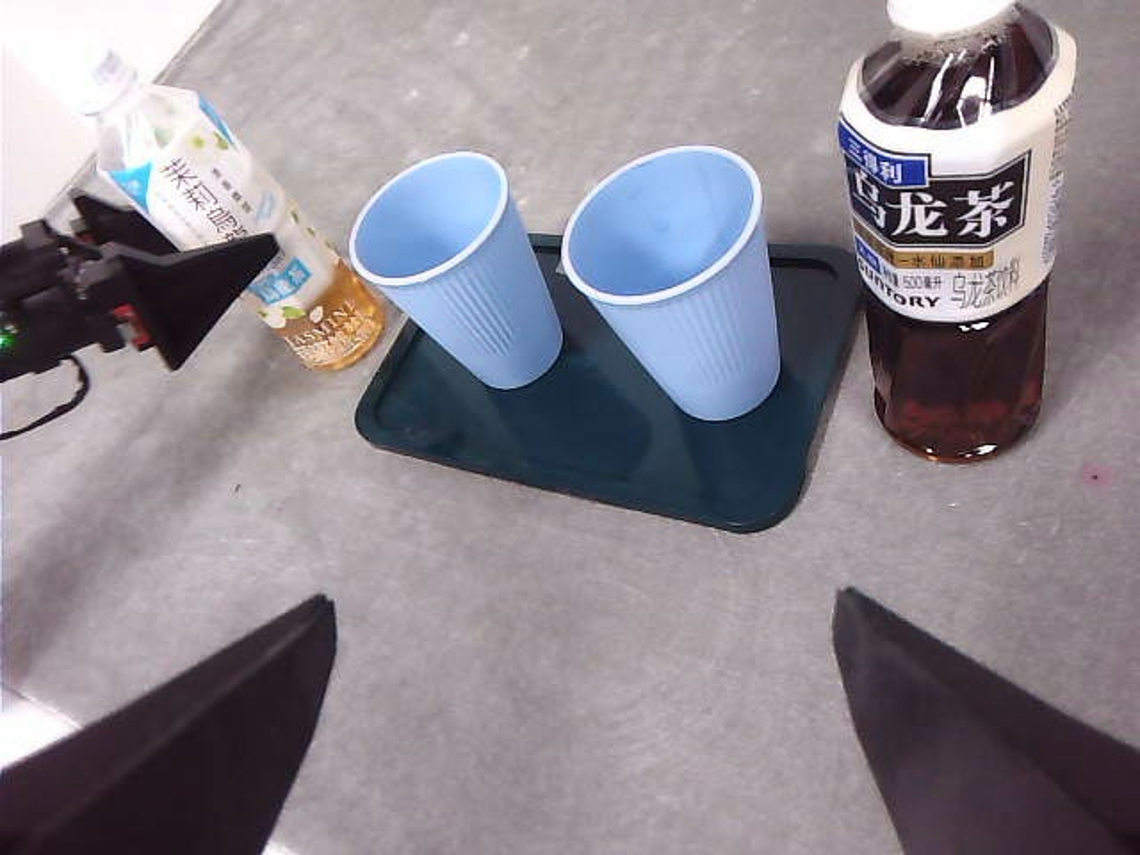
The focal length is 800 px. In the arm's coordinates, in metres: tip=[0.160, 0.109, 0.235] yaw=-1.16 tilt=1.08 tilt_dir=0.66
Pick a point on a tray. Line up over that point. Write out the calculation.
Tray: pixel (592, 431)
Where the gripper would land: below the image
Offset right in the image ≈ -0.086 m
Offset up in the image ≈ 0.196 m
Image right, in the arm's axes = (cos(yaw), sin(yaw)) = (cos(-1.16), sin(-1.16)) = (0.399, -0.917)
Image up, in the arm's axes = (-sin(yaw), cos(yaw)) = (0.917, 0.399)
Move = offset right · image right + offset up · image up = -0.086 · (0.399, -0.917) + 0.196 · (0.917, 0.399) = (0.145, 0.157) m
Target = tip + move = (0.160, 0.109) + (0.145, 0.157) = (0.305, 0.266) m
Distance to move = √(0.145² + 0.157²) = 0.214 m
Lined up before moving (within 0.02 m)? 0.214 ≥ 0.02, so no
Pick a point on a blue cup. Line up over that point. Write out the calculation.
Blue cup: pixel (440, 241)
Where the gripper would land: below the image
Offset right in the image ≈ -0.138 m
Offset up in the image ≈ 0.280 m
Image right, in the arm's axes = (cos(yaw), sin(yaw)) = (cos(-1.16), sin(-1.16)) = (0.399, -0.917)
Image up, in the arm's axes = (-sin(yaw), cos(yaw)) = (0.917, 0.399)
Move = offset right · image right + offset up · image up = -0.138 · (0.399, -0.917) + 0.280 · (0.917, 0.399) = (0.202, 0.238) m
Target = tip + move = (0.160, 0.109) + (0.202, 0.238) = (0.362, 0.347) m
Distance to move = √(0.202² + 0.238²) = 0.312 m
Lined up before moving (within 0.02 m)? 0.312 ≥ 0.02, so no
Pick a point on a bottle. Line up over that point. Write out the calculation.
Bottle: pixel (952, 111)
Where the gripper would land: below the image
Offset right in the image ≈ 0.085 m
Offset up in the image ≈ 0.140 m
Image right, in the arm's axes = (cos(yaw), sin(yaw)) = (cos(-1.16), sin(-1.16)) = (0.399, -0.917)
Image up, in the arm's axes = (-sin(yaw), cos(yaw)) = (0.917, 0.399)
Move = offset right · image right + offset up · image up = 0.085 · (0.399, -0.917) + 0.140 · (0.917, 0.399) = (0.162, -0.022) m
Target = tip + move = (0.160, 0.109) + (0.162, -0.022) = (0.322, 0.087) m
Distance to move = √(0.162² + (-0.022)²) = 0.163 m
Lined up before moving (within 0.02 m)? 0.163 ≥ 0.02, so no
